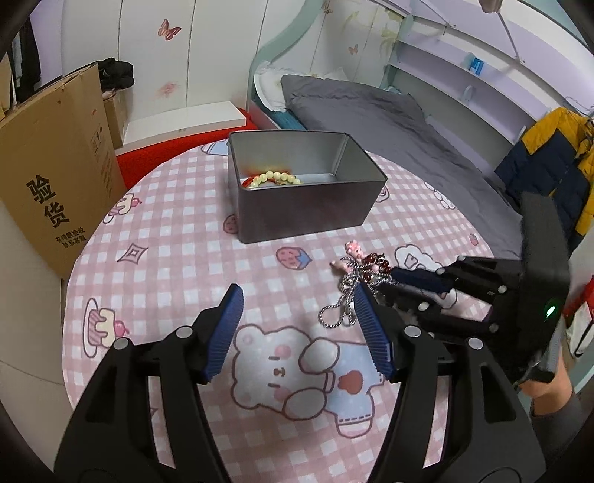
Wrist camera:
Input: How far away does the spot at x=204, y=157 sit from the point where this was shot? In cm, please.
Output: 28.1 cm
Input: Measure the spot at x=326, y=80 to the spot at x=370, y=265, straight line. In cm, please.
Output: 125.3 cm
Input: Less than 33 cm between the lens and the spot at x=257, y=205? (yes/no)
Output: yes
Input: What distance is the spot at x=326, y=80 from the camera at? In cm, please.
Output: 110.4 cm
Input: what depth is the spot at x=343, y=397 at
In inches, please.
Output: 5.4 in
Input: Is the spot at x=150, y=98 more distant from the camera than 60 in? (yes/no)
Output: no
